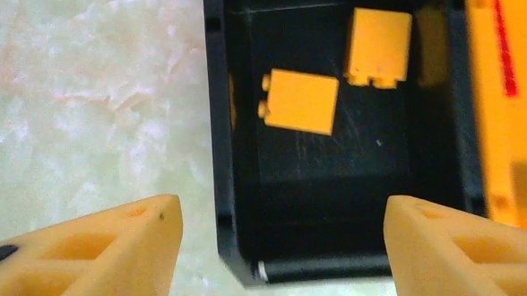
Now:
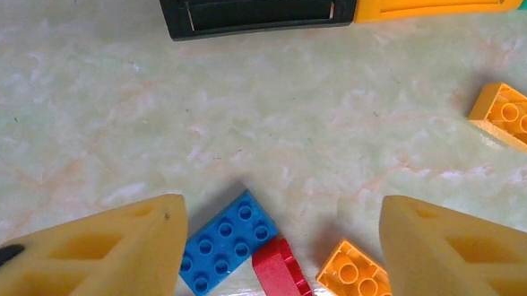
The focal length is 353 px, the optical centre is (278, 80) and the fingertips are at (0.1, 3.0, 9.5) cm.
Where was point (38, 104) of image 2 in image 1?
out of view
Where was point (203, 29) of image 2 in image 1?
[279, 281]
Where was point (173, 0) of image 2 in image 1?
[246, 272]
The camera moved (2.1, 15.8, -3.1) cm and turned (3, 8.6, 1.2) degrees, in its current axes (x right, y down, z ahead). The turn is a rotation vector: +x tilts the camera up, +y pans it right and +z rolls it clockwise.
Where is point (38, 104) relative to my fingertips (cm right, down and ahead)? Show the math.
Same point in image 1: out of view, so can't triangulate
Estimated depth: about 24.1 cm
Right of the camera: about -16.6 cm
Down from the camera: about 1.7 cm
Offset = (right, down, depth) - fingertips = (-16.6, 1.7, 24.1) - (0.1, 3.0, 9.5) = (-16.7, -1.3, 14.6) cm
Would the fingertips close on that exact spot? no
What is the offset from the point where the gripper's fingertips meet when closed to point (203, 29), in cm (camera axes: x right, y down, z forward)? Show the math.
Same point in image 1: (279, 281)
Lens distortion: small
With the camera's turn undone = (279, 281) rotated by (-3, -8.6, -1.2) degrees = (229, 309)
Shift in y = 309 - 29 = 280 px
Pixels from centre = 309 - 80 = 229 px
Depth = (focal length * move down - pixels from centre * move ahead) / shift = (353 * 15.8 - 229 * (-3.1)) / 280 = (5577.4 - (-709.9)) / 280 = 6287.3 / 280 = 22.5 cm
Right of the camera = (x - centre x) * depth / focal length = (203 - 278) * 22.5 / 353 = -4.8 cm
Down from the camera = (y - centre y) * depth / focal length = (29 - 80) * 22.5 / 353 = -3.3 cm
Offset = (right, down, depth) - fingertips = (-4.8, -3.3, 22.5) - (0.1, 3.0, 9.5) = (-4.9, -6.3, 13.0) cm
Would the fingertips close on that exact spot? no
